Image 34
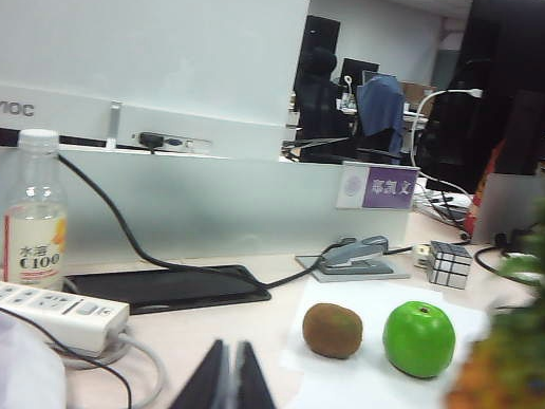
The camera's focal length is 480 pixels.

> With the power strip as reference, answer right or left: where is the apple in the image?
right
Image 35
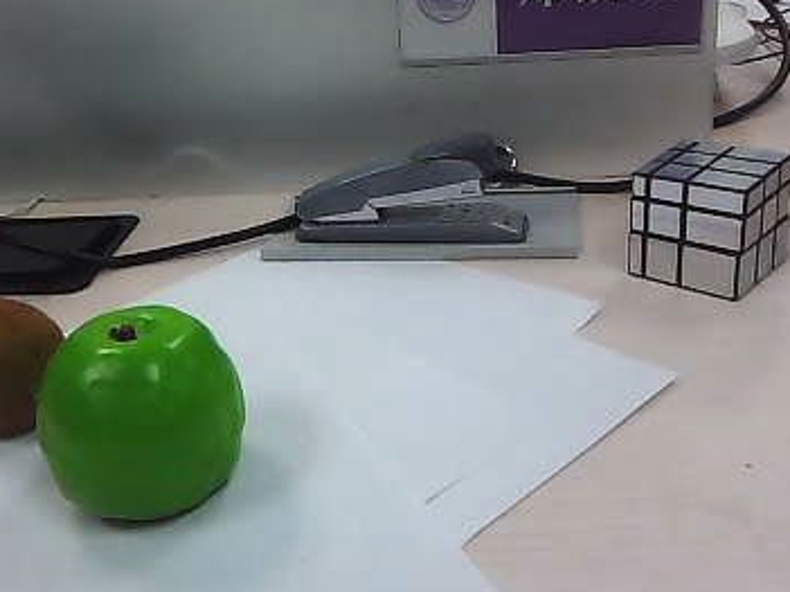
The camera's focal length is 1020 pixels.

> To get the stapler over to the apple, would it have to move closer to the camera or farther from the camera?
closer
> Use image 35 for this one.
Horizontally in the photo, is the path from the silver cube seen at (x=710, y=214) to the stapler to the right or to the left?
left
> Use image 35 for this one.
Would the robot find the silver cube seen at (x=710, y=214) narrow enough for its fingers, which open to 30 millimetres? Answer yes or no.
no
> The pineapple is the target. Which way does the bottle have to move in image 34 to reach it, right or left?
right
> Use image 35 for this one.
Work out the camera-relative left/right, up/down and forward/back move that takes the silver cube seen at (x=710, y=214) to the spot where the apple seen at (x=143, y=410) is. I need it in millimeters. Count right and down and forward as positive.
(-251, 73, -128)
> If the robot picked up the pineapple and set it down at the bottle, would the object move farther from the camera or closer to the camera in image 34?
farther
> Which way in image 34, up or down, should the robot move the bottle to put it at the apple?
down
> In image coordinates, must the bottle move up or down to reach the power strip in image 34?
down
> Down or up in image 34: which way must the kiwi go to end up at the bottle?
up
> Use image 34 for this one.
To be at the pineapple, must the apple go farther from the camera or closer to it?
closer
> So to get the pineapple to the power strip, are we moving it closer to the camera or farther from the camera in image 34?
farther
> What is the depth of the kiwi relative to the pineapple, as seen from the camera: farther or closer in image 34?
farther
